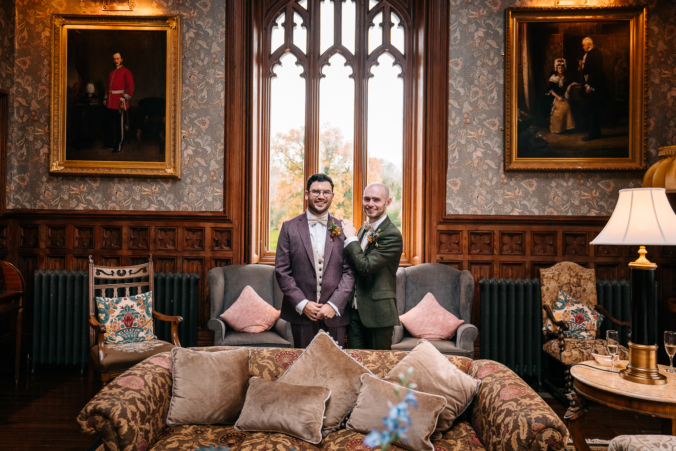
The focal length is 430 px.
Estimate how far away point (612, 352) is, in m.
2.459
